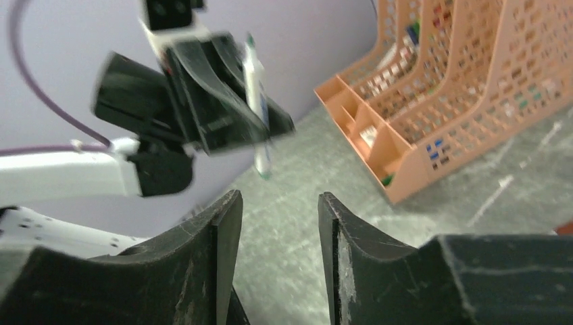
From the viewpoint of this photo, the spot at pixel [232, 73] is 24.5 cm away.
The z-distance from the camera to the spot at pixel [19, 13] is 49.3 cm.
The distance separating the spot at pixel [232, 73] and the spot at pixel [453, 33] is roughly 35.1 cm.
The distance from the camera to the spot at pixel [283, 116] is 21.5 cm.
